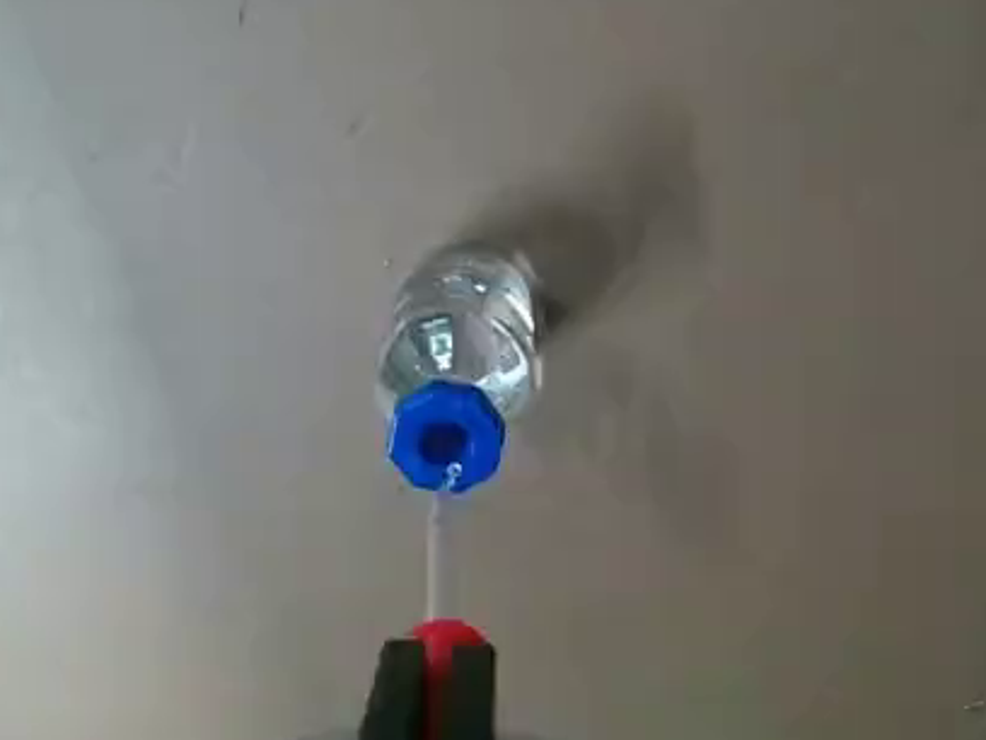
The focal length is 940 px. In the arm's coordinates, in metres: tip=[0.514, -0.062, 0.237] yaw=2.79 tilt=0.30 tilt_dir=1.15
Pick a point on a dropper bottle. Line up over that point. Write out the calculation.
Dropper bottle: pixel (460, 342)
Going straight down, the gripper lands at: (482, 288)
Offset right in the picture: about -0.007 m
Offset up in the picture: about -0.008 m
Picture right, in the arm's axes = (cos(yaw), sin(yaw)) = (cos(2.79), sin(2.79)) = (-0.939, 0.344)
Picture up, in the arm's axes = (-sin(yaw), cos(yaw)) = (-0.344, -0.939)
Move = offset right * picture right + offset up * picture up = -0.007 * (-0.939, 0.344) + (-0.008) * (-0.344, -0.939) = (0.009, 0.005) m
Goal = tip + move = (0.514, -0.062) + (0.009, 0.005) = (0.523, -0.057) m
Distance to move = sqrt(0.009^2 + 0.005^2) = 0.010 m
Lined up before the move (within 0.02 m)? 0.010 < 0.02, so yes
